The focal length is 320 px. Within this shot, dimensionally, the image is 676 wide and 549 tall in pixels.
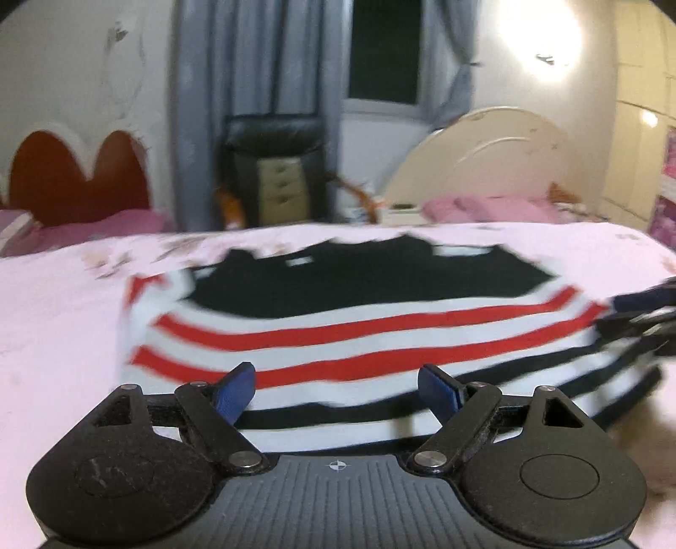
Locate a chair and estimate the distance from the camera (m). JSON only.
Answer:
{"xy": [275, 169], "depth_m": 1.182}

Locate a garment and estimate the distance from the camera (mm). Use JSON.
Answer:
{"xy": [338, 320], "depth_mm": 243}

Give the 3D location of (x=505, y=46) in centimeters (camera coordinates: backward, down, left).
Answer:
(-125.6, -149.3, -100.4)

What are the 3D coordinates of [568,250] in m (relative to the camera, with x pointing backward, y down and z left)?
(-0.434, -0.076, -0.393)

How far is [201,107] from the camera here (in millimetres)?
1095

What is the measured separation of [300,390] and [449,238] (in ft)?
0.979

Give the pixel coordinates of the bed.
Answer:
(54,320)

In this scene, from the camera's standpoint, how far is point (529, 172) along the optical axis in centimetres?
172.1

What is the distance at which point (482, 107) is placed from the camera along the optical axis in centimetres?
144.7

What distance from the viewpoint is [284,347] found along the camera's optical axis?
0.704ft

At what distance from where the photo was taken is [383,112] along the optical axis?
1.460 m

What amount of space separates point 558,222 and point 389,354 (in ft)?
6.492

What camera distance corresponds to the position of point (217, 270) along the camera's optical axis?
289 millimetres

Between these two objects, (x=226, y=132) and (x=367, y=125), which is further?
(x=367, y=125)

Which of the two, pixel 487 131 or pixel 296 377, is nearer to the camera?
pixel 296 377

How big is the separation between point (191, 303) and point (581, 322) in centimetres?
37.5

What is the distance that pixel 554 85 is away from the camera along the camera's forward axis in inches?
56.25

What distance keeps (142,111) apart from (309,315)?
1488mm

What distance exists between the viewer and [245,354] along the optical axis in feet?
0.678

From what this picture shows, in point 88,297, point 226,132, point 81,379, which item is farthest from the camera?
point 226,132
